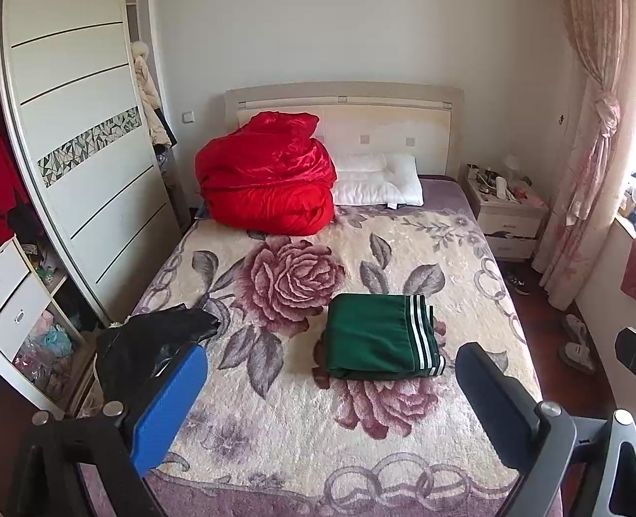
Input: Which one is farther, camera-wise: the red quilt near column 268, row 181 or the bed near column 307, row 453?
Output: the red quilt
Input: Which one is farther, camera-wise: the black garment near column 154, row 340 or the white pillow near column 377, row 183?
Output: the white pillow
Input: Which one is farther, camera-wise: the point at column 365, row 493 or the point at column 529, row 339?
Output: the point at column 529, row 339
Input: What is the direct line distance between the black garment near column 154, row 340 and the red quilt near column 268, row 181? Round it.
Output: 0.7 m
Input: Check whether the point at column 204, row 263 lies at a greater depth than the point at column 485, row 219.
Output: no
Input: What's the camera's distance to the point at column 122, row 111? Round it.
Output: 1.3 m
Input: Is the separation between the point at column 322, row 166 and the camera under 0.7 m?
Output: no
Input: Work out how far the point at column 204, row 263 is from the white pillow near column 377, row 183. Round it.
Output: 0.9 m
